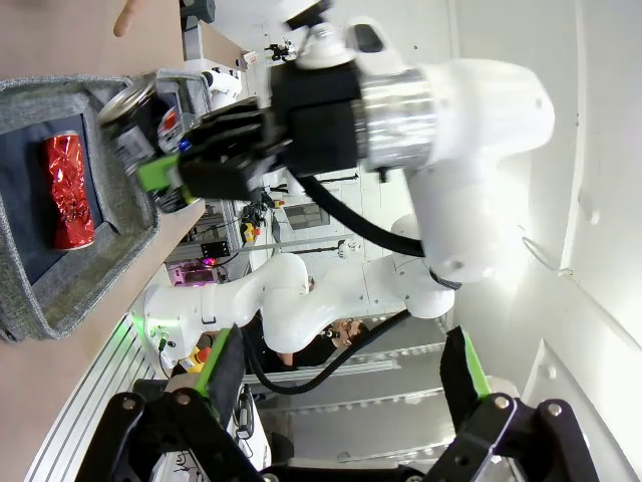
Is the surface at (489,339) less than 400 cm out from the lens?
yep

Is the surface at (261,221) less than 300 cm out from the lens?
yep

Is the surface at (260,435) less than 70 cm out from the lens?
nope

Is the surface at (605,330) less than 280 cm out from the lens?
yep

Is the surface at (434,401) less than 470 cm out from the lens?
yep

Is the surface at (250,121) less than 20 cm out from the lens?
nope

